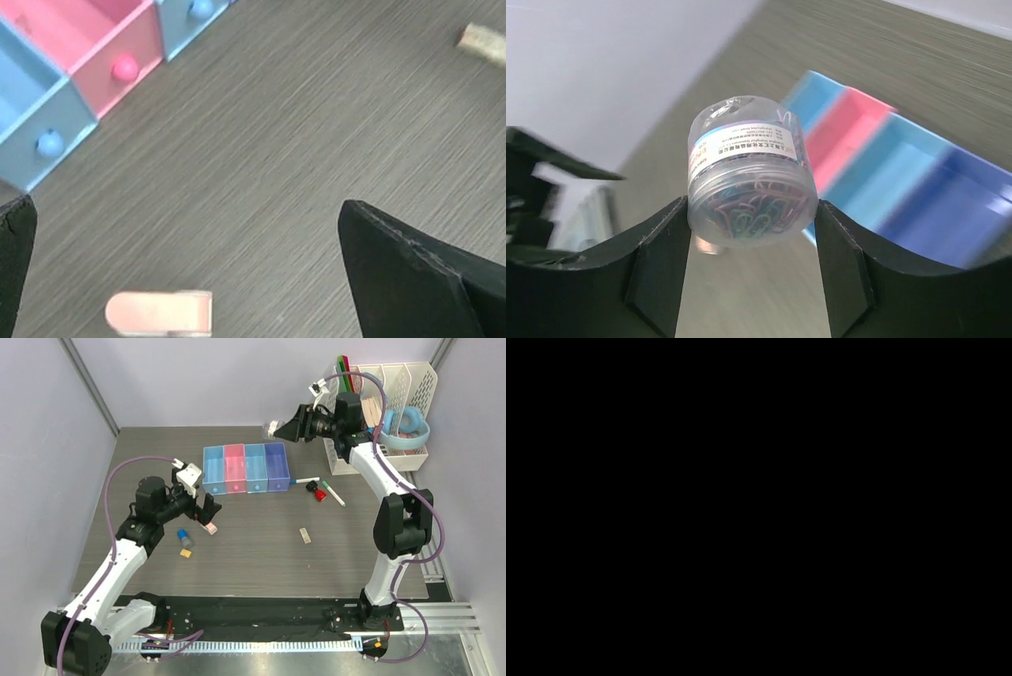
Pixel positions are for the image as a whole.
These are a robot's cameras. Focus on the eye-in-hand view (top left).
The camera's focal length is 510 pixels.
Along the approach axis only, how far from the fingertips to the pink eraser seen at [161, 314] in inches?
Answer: approx. 1.3 in
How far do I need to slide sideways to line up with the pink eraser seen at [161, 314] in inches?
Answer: 0.9 in to the left
